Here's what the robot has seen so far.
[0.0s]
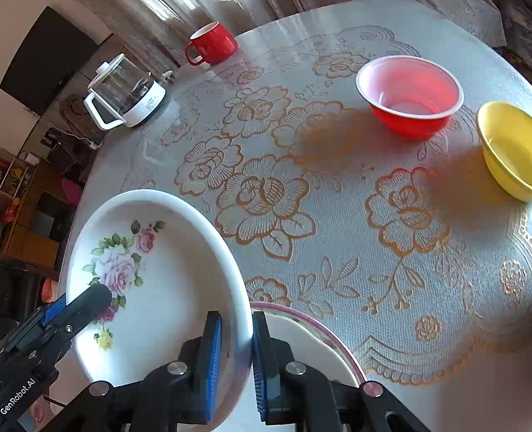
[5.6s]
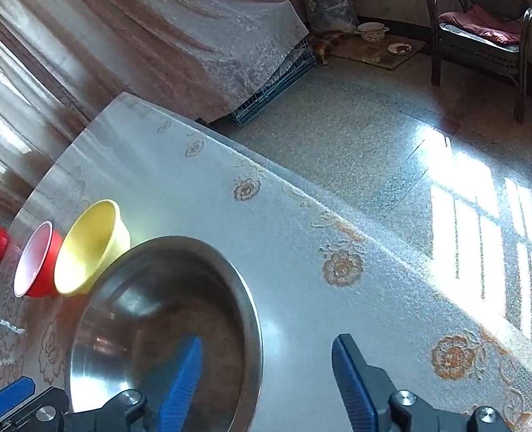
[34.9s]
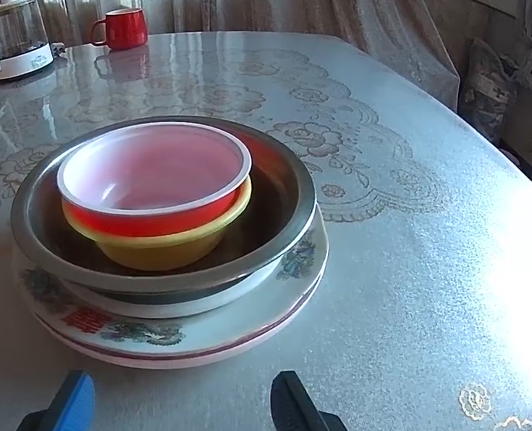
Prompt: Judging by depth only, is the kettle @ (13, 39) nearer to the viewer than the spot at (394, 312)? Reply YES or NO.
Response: NO.

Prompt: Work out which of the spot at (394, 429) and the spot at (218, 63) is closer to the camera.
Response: The spot at (394, 429).

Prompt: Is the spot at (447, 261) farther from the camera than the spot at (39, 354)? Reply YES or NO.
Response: YES.

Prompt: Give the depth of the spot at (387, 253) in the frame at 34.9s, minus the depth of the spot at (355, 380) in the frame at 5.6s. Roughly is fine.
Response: 21 centimetres.

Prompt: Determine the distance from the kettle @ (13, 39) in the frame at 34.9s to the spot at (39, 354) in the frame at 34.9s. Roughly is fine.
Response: 68 centimetres.

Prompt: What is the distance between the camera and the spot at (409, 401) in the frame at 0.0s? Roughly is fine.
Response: 13 centimetres.

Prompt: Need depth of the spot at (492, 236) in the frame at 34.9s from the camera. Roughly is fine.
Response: 33 centimetres.

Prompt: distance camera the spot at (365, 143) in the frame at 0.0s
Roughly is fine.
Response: 26 centimetres.

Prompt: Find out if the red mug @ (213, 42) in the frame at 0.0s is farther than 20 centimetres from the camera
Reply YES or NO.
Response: YES.

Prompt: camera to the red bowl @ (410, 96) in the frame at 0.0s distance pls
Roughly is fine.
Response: 25 centimetres.

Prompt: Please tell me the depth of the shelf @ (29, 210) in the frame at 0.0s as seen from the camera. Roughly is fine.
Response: 179 centimetres.

